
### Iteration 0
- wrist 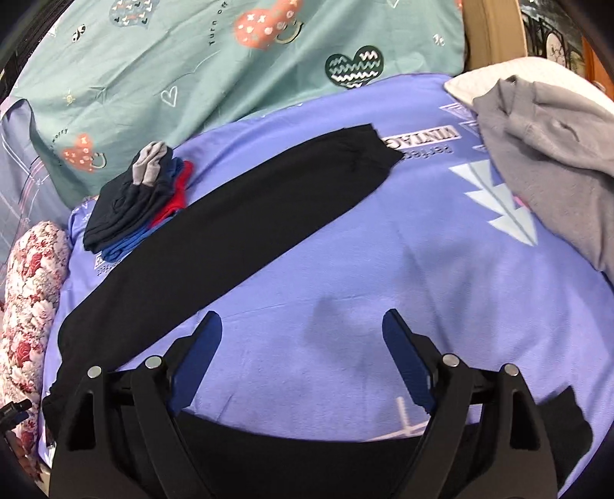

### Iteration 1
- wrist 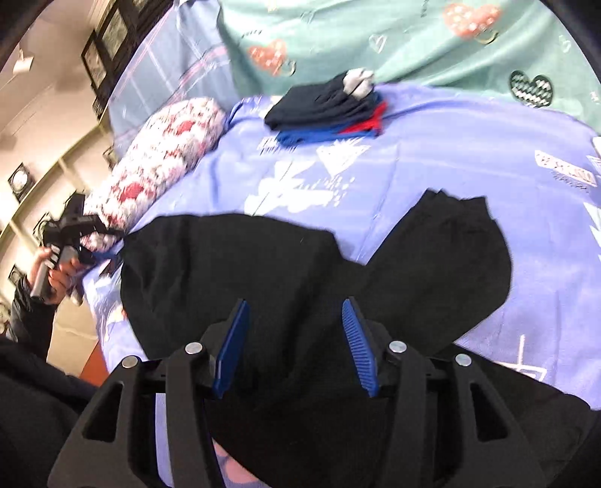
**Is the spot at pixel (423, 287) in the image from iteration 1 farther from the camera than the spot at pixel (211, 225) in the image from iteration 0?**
No

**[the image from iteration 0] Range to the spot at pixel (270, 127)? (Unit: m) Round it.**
0.39 metres

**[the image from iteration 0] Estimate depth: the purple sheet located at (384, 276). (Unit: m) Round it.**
0.22 metres

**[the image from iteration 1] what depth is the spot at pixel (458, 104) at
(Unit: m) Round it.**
0.32 metres

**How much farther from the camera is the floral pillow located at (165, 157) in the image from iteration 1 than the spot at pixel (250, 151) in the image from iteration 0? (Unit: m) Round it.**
0.20 metres

